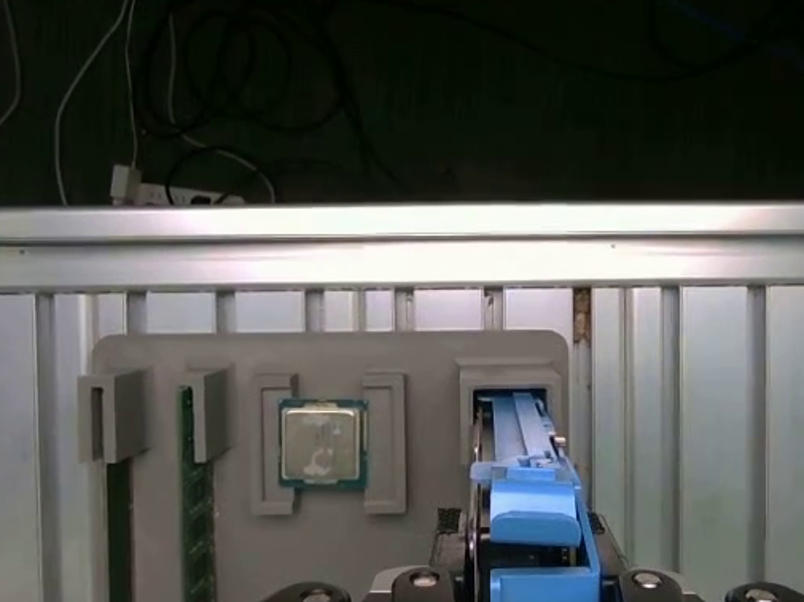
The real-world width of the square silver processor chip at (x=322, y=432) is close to 3.4cm.
